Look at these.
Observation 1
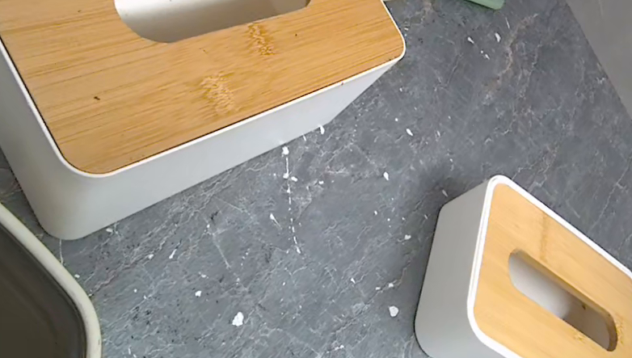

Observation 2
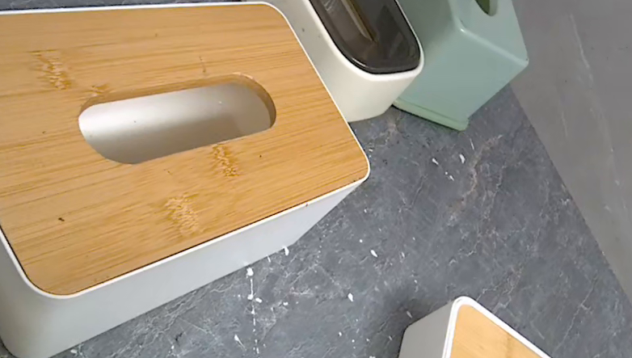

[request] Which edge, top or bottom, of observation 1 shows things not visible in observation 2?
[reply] Bottom.
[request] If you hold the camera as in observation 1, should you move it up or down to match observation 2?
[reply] Up.
